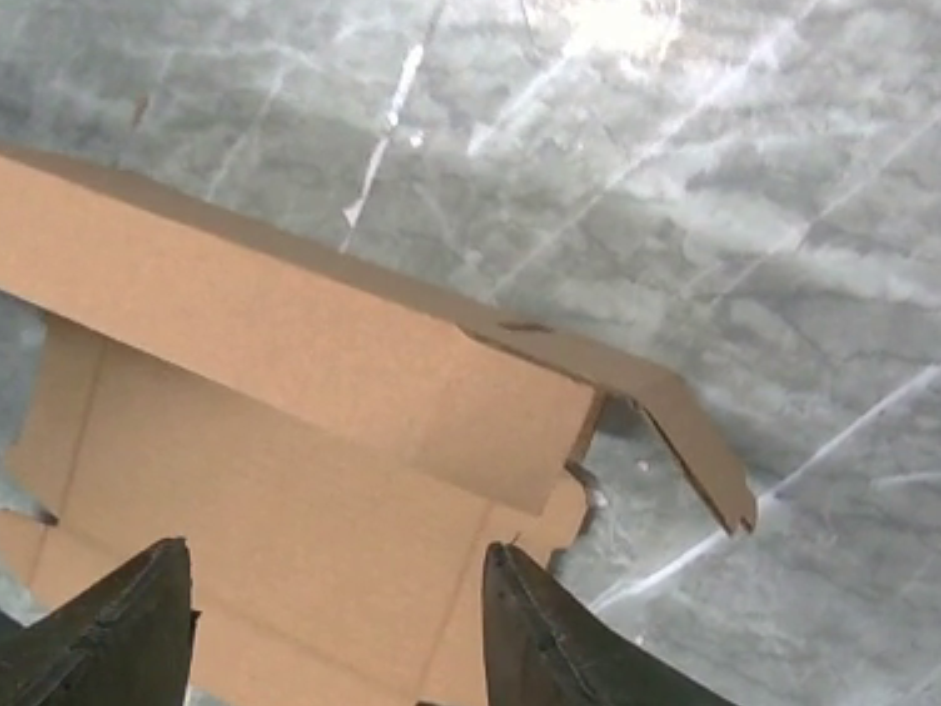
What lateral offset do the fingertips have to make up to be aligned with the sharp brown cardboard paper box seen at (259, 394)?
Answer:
That's 0.6 inches to the left.
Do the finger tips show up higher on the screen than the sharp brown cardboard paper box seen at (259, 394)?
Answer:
No.
